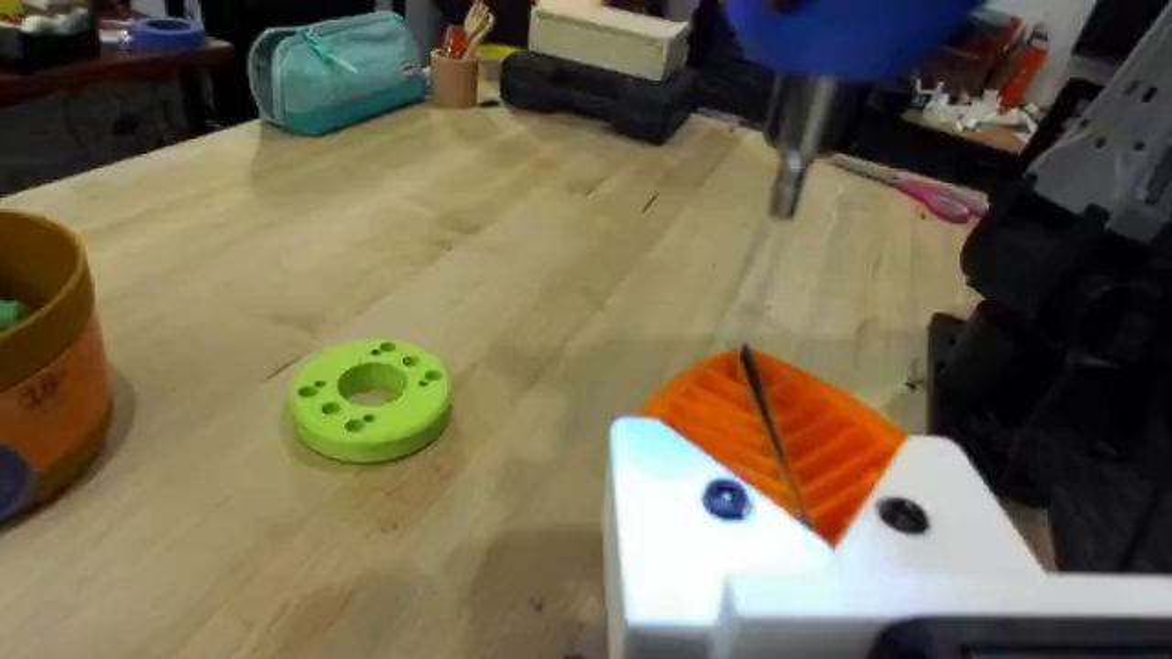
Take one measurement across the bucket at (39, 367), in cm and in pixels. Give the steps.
True size ≈ 12.5 cm
Opposite edges: (57, 224), (57, 495)
Size in pixels = 495 - 224 = 271 px
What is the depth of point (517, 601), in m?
0.297
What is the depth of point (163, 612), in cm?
27.0
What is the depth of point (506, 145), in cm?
73.7
